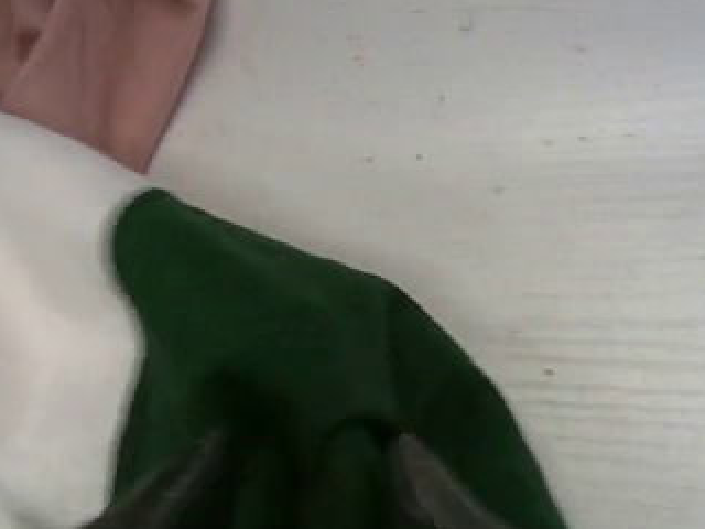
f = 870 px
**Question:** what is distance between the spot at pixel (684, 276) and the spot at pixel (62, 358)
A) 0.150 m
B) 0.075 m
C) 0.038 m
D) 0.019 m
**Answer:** A)

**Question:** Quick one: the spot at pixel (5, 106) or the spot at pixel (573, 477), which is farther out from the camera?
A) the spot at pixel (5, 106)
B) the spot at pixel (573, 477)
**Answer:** A)

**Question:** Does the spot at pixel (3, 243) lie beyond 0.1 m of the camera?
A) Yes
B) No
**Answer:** A)

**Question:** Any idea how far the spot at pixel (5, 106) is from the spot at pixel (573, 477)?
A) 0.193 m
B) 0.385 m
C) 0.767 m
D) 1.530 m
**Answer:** A)

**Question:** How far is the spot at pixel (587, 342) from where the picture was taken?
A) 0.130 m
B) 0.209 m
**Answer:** B)

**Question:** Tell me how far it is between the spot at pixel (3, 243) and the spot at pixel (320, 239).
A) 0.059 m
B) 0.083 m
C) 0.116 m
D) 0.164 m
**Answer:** B)

